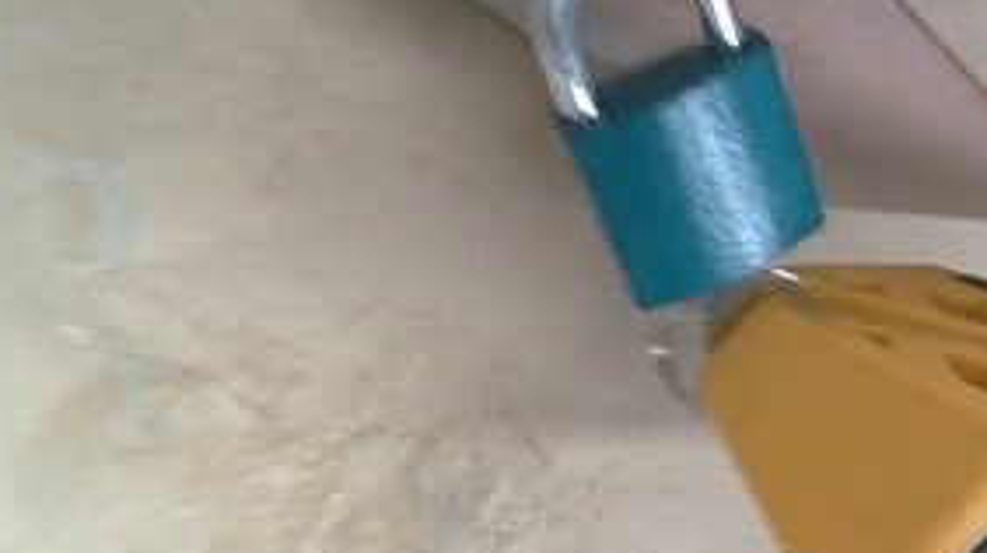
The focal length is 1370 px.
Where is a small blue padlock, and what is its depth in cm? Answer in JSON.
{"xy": [691, 155], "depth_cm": 14.4}
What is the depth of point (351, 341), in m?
0.181
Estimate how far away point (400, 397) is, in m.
0.189
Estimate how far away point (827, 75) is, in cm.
17.5
